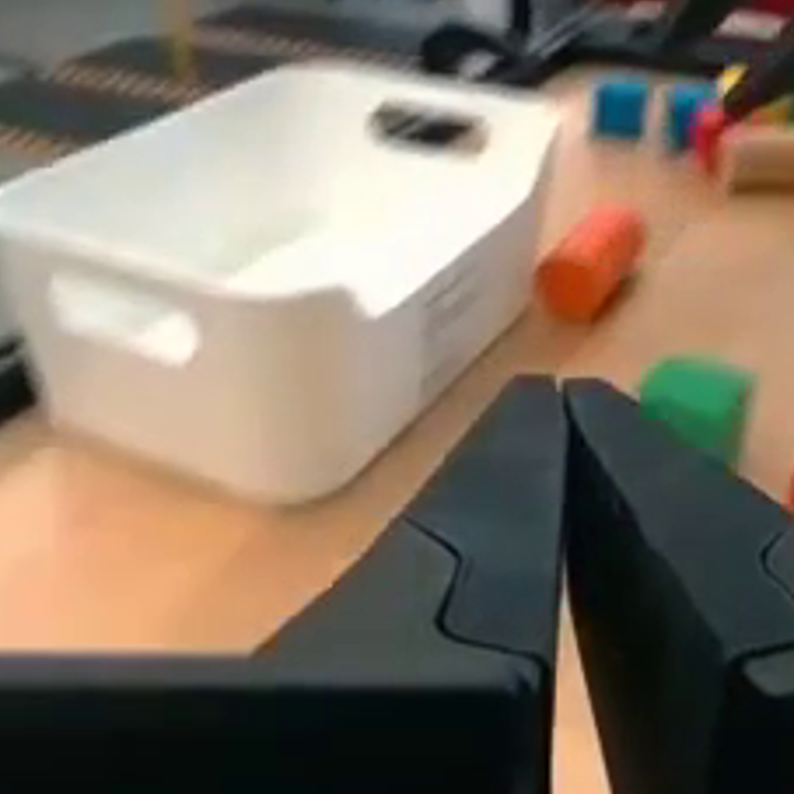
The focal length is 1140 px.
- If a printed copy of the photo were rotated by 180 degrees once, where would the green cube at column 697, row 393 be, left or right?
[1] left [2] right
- 1
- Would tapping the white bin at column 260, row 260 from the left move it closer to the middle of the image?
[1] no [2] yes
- 2
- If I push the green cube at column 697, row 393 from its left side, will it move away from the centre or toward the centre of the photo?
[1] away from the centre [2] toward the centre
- 1
